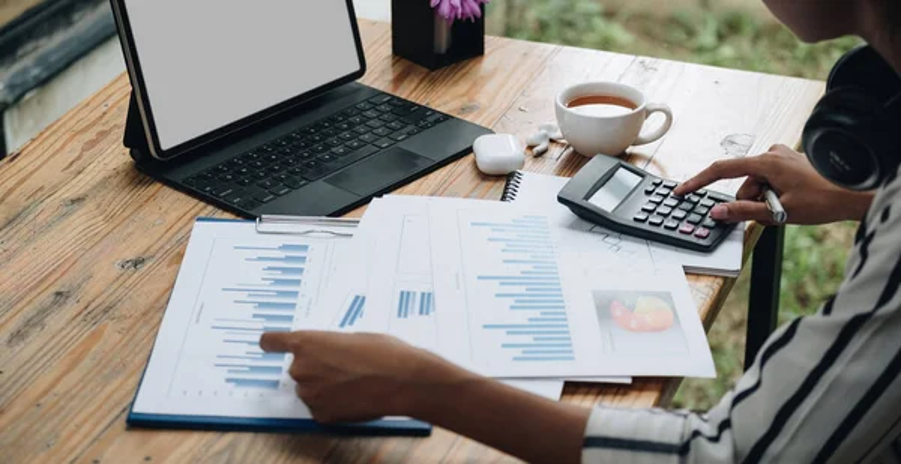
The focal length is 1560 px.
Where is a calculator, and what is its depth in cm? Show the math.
Location: (644, 206)
Endpoints: (568, 182), (730, 232)
Size in pixels = sqrt((730 - 568)^2 + (232 - 182)^2) = 170 px
Real size: about 16.0 cm
Depth = focal length * real size / size in pixels = 1560 * 16.0 / 170 = 146.8 cm
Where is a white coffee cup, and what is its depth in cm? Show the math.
Location: (608, 119)
Endpoints: (557, 117), (671, 122)
Size in pixels = sqrt((671 - 557)^2 + (122 - 117)^2) = 114 px
Real size: about 11.5 cm
Depth = focal length * real size / size in pixels = 1560 * 11.5 / 114 = 157.4 cm
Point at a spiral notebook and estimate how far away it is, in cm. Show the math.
Location: (617, 241)
Endpoints: (503, 189), (741, 271)
Size in pixels = sqrt((741 - 503)^2 + (271 - 189)^2) = 252 px
Real size: about 23.3 cm
Depth = focal length * real size / size in pixels = 1560 * 23.3 / 252 = 144.2 cm
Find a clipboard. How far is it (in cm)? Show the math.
Location: (192, 316)
Endpoints: (207, 427), (277, 216)
Size in pixels = sqrt((277 - 207)^2 + (427 - 216)^2) = 222 px
Real size: about 18.4 cm
Depth = focal length * real size / size in pixels = 1560 * 18.4 / 222 = 129.3 cm
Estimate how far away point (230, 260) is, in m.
1.407
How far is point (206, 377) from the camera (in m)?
1.272
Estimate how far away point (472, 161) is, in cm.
159.2
